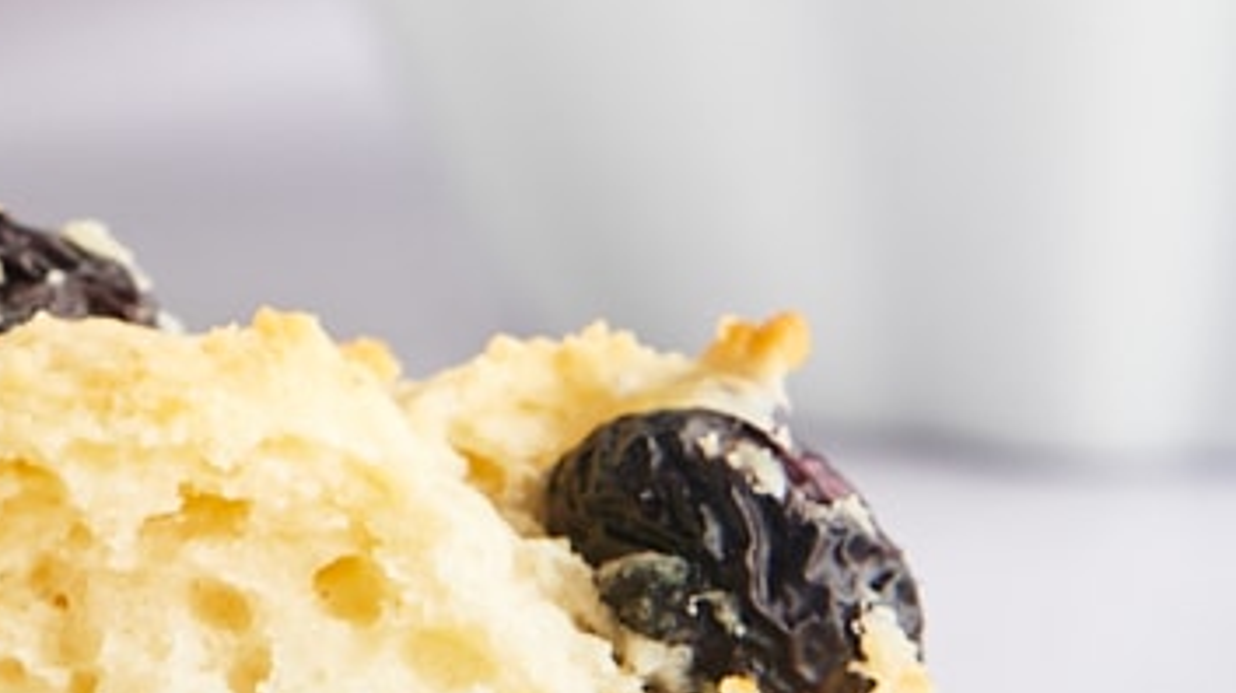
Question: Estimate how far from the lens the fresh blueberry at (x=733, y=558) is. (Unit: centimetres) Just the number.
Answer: 33.1

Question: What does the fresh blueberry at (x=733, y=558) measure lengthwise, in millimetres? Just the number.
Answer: 15

